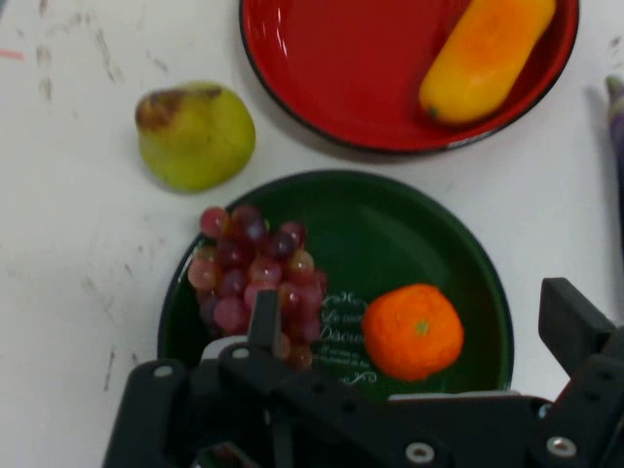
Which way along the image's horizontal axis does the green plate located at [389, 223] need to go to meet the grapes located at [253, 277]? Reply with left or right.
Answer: left
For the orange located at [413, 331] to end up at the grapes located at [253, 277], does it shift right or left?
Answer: left
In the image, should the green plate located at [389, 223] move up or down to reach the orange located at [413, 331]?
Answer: down
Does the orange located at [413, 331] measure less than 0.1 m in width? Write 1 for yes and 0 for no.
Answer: 1
